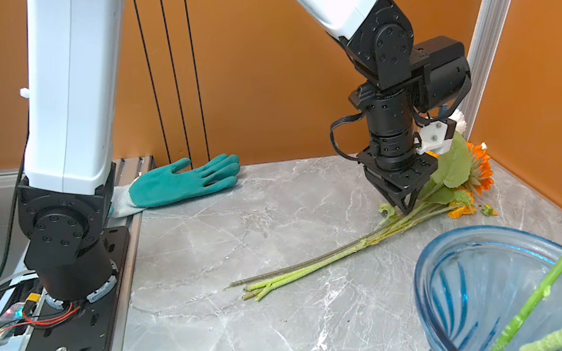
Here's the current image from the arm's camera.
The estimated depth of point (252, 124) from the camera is 72.8 centimetres.
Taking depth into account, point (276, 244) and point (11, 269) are 32.1 centimetres apart.
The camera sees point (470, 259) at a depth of 16.1 centimetres.
